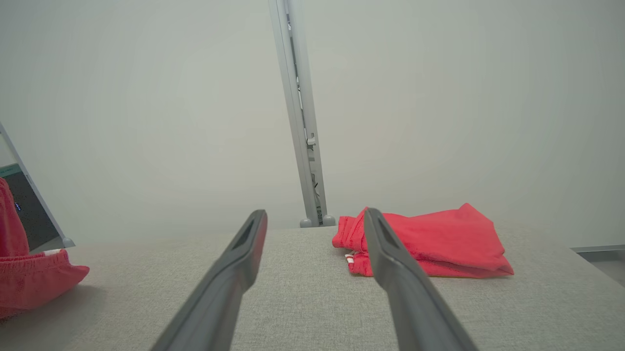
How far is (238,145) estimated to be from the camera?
0.68 m

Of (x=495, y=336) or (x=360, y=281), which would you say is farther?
(x=360, y=281)

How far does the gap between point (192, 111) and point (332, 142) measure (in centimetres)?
39.5

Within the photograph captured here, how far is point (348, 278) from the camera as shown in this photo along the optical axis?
0.991 ft

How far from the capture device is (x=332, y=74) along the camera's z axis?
593 millimetres

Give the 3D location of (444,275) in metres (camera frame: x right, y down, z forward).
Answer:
(0.156, 0.097, 0.282)

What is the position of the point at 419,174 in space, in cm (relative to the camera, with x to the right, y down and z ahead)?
(29.6, -5.4, 66.5)

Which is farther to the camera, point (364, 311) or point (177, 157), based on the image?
point (177, 157)

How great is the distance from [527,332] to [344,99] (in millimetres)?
559

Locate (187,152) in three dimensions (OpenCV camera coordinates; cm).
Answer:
(-36.9, -12.2, 70.3)

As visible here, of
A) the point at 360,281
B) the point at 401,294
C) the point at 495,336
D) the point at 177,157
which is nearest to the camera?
the point at 401,294

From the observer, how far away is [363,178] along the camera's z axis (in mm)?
689

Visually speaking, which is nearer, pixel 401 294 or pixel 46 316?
pixel 401 294

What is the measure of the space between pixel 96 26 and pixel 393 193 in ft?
2.99

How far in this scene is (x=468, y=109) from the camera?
1.927 feet

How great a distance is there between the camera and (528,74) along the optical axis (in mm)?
543

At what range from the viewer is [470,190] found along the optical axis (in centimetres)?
66.5

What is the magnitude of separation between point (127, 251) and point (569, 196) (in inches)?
43.27

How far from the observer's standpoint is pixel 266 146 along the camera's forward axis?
67.3 cm

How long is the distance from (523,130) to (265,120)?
26.10 inches

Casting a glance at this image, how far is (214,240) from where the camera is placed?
46.0cm

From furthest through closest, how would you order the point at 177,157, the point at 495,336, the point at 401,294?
the point at 177,157, the point at 495,336, the point at 401,294

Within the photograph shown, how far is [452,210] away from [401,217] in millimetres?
89
